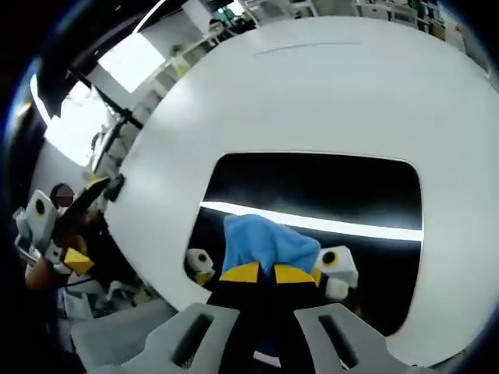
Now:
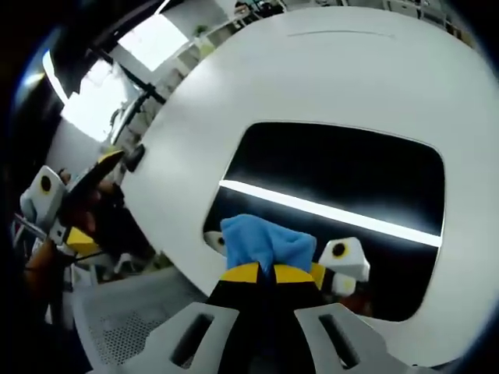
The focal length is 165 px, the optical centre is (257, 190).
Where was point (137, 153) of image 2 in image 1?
[118, 182]
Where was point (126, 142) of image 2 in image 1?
[108, 168]
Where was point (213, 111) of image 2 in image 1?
[188, 135]
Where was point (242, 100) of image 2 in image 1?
[216, 123]
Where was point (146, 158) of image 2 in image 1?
[126, 187]
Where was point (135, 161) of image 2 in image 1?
[115, 191]
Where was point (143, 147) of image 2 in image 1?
[122, 177]
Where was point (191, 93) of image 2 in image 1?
[166, 118]
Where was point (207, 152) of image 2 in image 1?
[185, 178]
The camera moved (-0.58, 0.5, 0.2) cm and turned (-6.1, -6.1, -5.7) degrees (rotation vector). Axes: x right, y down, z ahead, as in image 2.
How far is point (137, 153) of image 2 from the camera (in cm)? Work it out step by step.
Match in image 1: (118, 182)
Lens distortion: too large to triangulate
Depth: about 40.4 cm
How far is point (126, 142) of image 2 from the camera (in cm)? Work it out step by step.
Match in image 1: (108, 168)
Lens distortion: too large to triangulate
Depth: about 147.7 cm
